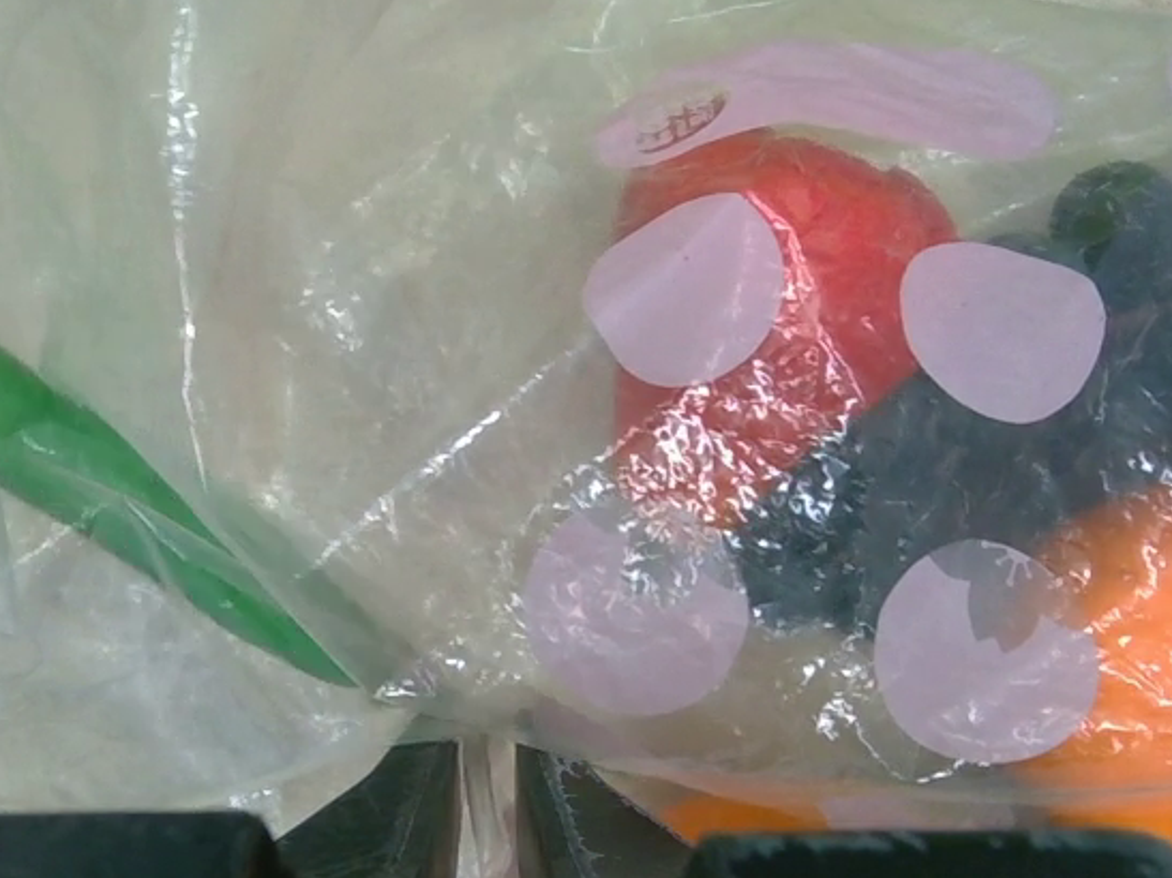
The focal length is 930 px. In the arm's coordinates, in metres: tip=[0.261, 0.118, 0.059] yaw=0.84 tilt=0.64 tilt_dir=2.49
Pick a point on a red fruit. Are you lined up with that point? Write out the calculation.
Red fruit: at (720, 435)
Where the gripper would land, going straight down: (500, 636)
Error right in the image ≈ 0.033 m
Error up in the image ≈ 0.046 m
Image right, in the arm's axes = (cos(yaw), sin(yaw)) = (cos(0.84), sin(0.84)) = (0.667, 0.745)
Image up, in the arm's axes = (-sin(yaw), cos(yaw)) = (-0.745, 0.667)
Move = error right × image right + error up × image up = 0.033 × (0.667, 0.745) + 0.046 × (-0.745, 0.667) = (-0.012, 0.055) m
Goal = tip + move = (0.261, 0.118) + (-0.012, 0.055) = (0.249, 0.173) m
Distance to move = √((-0.012)² + 0.055²) = 0.056 m
Lined up (within 0.02 m)? 0.056 ≥ 0.02, so no
